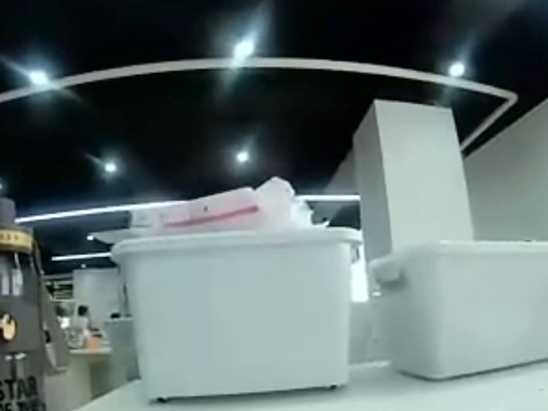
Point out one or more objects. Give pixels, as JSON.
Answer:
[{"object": "dark water bottle", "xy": [12, 369]}]

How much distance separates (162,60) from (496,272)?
9.510 feet

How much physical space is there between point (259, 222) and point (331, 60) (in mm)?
2486

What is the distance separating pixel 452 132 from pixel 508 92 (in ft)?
2.404

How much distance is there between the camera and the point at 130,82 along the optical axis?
308.4 cm

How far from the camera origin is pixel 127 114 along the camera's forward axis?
3472 millimetres

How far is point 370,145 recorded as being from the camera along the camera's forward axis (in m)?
3.264

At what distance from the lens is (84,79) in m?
2.638

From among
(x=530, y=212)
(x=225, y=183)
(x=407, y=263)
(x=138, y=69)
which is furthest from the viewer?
(x=225, y=183)

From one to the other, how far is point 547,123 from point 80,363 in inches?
158.13

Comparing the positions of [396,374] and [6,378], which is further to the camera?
[396,374]

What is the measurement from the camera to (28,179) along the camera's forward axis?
13.638 feet

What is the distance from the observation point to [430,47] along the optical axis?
2.735m

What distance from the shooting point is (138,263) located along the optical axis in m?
0.620

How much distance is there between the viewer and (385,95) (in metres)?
3.424

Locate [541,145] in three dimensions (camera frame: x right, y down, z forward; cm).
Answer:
(236.5, -67.2, 294.8)

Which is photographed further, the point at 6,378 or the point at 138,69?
the point at 138,69

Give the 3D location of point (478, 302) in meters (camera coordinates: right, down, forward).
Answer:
(0.355, 0.156, 0.600)
